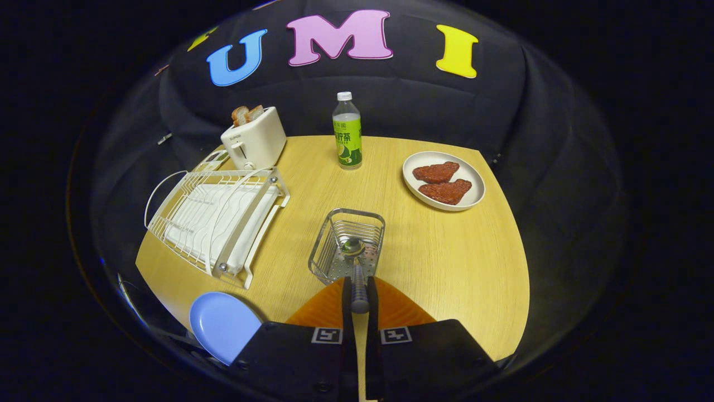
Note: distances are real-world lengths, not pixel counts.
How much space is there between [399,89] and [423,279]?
0.625 metres

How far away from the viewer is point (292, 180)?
422mm

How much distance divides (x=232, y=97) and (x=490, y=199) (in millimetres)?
981

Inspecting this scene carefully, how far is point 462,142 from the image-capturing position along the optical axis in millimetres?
628

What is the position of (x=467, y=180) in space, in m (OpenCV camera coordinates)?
(0.245, -0.074, 0.369)

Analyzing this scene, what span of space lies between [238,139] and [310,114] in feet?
1.090

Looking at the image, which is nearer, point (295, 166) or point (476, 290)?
point (476, 290)

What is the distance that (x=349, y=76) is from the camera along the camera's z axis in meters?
0.446

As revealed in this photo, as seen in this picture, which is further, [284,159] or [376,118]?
[376,118]

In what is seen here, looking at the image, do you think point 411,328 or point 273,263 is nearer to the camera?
point 411,328

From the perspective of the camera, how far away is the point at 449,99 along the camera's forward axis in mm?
484

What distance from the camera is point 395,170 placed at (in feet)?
1.408

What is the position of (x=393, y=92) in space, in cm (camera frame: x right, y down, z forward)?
(10.6, -44.7, 49.0)

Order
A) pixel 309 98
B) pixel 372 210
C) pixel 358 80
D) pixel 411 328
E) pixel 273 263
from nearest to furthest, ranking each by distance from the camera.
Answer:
pixel 411 328, pixel 273 263, pixel 372 210, pixel 358 80, pixel 309 98

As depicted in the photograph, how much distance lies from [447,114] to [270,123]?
23.50 inches

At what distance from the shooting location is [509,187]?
62.9cm

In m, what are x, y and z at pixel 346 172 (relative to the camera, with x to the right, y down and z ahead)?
(-0.036, -0.098, 0.429)

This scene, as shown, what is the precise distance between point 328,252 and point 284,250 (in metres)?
0.103

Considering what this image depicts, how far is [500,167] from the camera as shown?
670 mm

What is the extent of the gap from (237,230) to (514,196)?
3.113 feet

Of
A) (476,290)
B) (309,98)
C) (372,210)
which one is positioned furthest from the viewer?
(309,98)

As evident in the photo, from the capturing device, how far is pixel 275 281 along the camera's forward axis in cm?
25.6

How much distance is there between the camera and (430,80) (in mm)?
432
